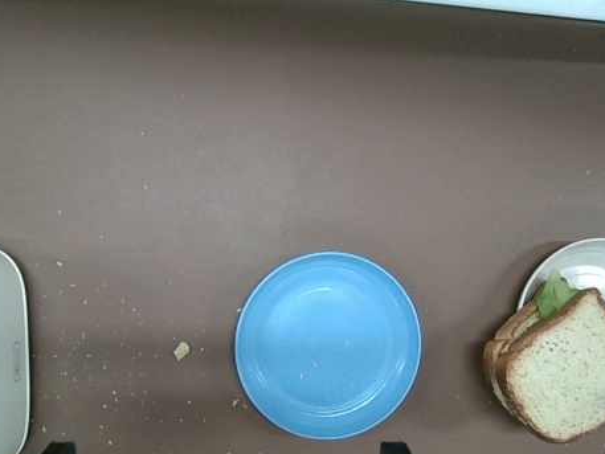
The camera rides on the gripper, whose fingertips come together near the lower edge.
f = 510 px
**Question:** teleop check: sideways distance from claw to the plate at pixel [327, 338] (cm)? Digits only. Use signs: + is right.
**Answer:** 8.0

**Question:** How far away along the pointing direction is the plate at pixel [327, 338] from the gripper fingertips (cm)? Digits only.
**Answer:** 38.6

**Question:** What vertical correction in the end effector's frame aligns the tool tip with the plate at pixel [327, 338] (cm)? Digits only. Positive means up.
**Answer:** -5.8

